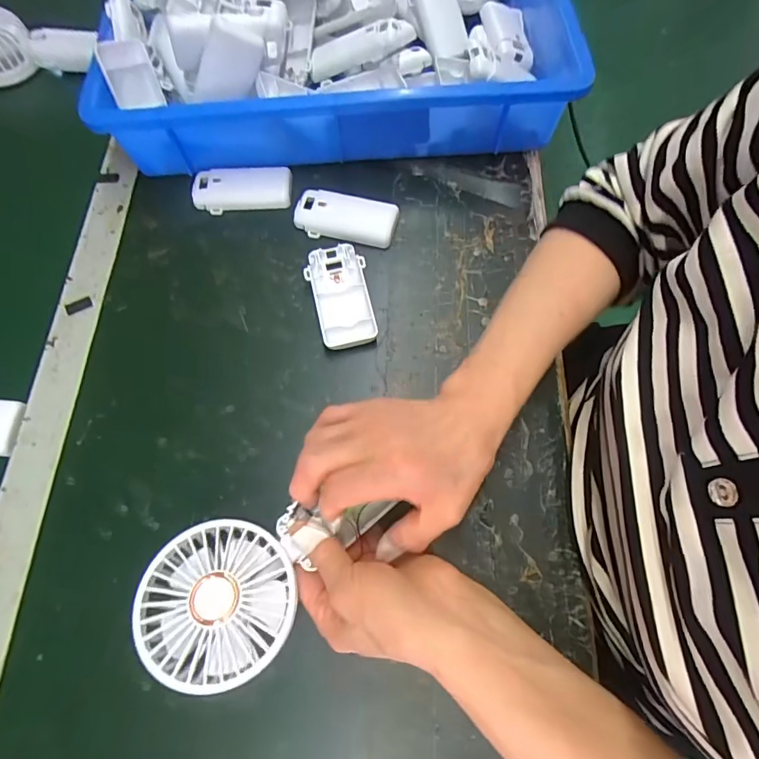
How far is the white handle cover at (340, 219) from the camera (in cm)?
41.7
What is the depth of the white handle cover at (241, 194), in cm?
43.4
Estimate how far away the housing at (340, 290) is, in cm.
39.2
